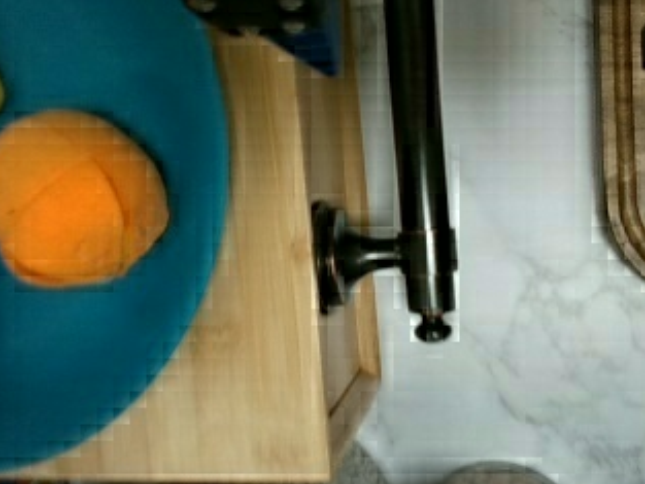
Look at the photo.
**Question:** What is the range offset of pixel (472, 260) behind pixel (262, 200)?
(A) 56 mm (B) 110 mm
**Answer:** B

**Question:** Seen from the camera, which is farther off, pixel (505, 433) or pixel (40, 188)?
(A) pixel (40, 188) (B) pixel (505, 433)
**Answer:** B

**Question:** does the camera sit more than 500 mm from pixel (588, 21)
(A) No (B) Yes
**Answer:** A

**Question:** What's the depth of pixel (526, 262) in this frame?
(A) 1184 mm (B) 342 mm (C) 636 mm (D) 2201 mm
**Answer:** B

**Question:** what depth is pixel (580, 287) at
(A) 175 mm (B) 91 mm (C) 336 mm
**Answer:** C

